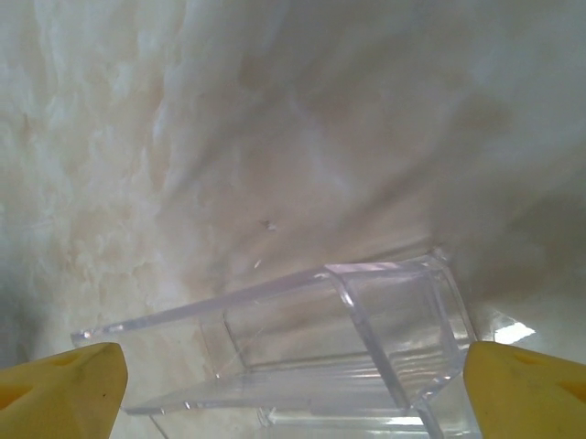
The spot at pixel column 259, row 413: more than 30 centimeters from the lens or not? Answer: No
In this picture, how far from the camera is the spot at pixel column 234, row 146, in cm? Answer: 14 centimeters
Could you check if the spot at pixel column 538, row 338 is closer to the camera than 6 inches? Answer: Yes
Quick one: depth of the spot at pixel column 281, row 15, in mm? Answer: 120 millimeters
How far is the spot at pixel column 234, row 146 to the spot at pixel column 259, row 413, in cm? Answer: 13 centimeters
